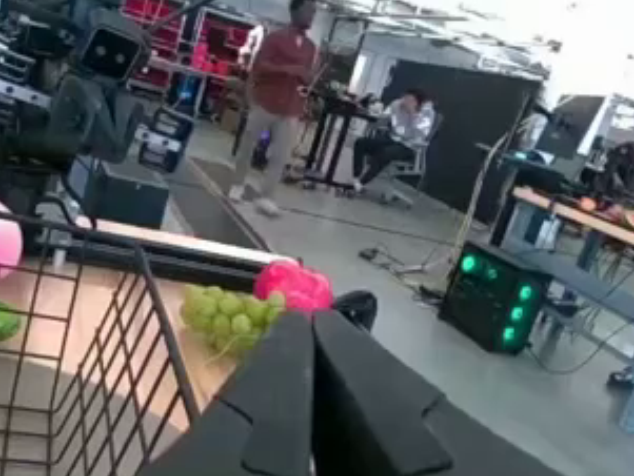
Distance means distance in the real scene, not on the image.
the spot at pixel <512, 279>–the spot at pixel <479, 443> distance ... 4.2 meters
the spot at pixel <1, 142> depth from viewpoint ... 0.7 meters
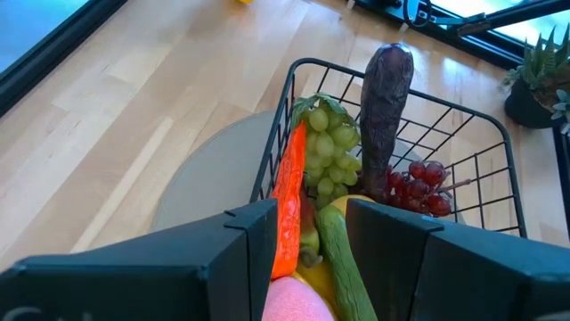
the spot at pixel <526, 185>–the spot at pixel <541, 46> distance ... 0.2 meters
the spot at pixel <526, 185> depth from viewpoint ... 0.4 meters
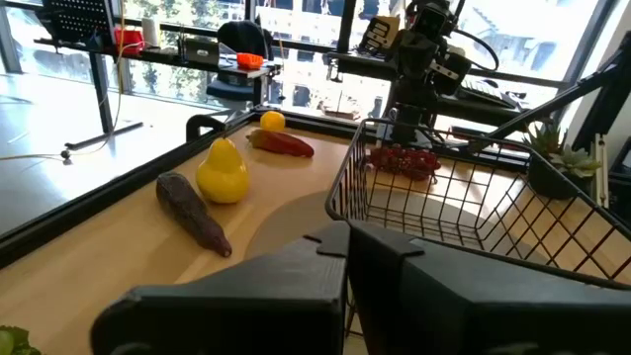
the spot at pixel <149, 44>–the spot at pixel <154, 224> distance ... 2.5 meters
the spot at pixel <149, 44> depth from viewpoint ... 2.4 meters
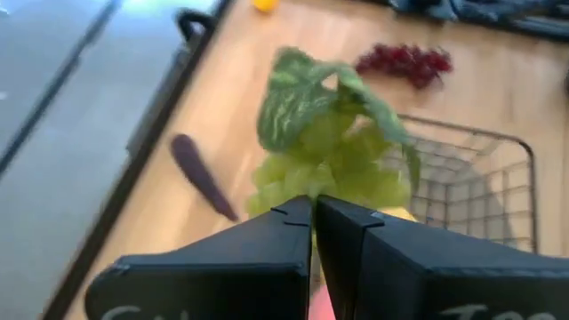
the spot at pixel <49, 82>–the spot at pixel <226, 143> distance ... 1.7 meters
the spot at pixel <132, 159> depth from viewpoint ... 0.5 meters
